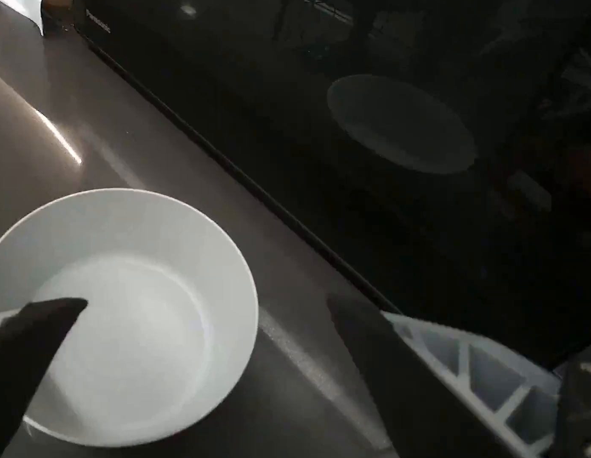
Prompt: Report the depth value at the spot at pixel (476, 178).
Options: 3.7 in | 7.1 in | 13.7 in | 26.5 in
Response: 7.1 in

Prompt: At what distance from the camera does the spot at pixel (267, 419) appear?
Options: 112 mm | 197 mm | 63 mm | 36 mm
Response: 197 mm

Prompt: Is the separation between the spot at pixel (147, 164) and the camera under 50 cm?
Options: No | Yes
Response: Yes

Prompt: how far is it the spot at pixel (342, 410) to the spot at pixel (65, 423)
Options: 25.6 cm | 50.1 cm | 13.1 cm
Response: 13.1 cm

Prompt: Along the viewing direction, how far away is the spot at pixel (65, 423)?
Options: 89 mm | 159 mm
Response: 159 mm

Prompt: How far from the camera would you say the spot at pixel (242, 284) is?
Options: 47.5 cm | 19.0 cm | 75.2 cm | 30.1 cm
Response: 19.0 cm

